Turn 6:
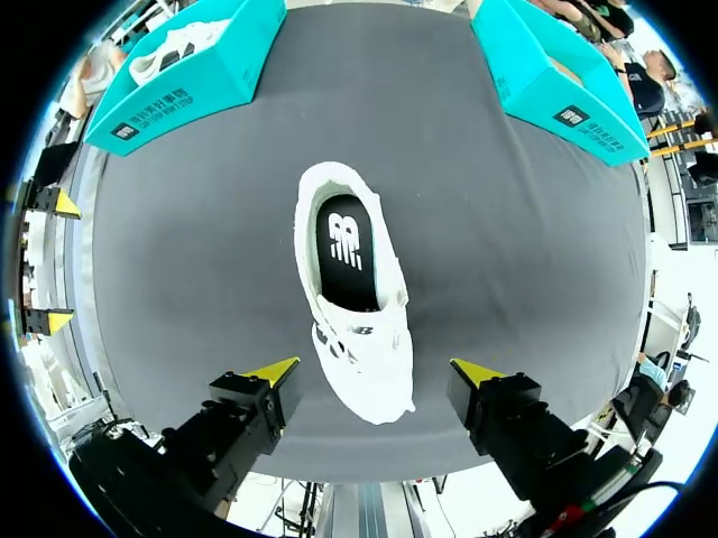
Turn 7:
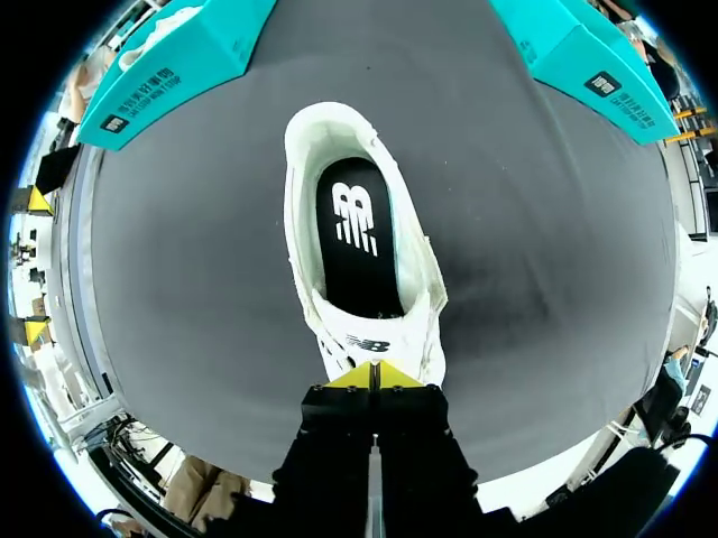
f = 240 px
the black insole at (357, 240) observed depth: 178mm
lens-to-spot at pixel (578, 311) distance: 226mm
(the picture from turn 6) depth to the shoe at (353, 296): 246mm
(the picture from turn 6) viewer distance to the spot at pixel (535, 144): 282mm
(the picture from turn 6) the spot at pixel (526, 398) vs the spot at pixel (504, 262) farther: the spot at pixel (504, 262)
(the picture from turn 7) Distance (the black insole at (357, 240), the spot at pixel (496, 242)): 142mm
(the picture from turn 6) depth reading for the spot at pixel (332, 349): 229mm
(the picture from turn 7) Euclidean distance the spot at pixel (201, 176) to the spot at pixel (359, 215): 215mm
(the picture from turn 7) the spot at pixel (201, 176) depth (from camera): 207mm
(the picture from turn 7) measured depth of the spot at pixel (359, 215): 173mm
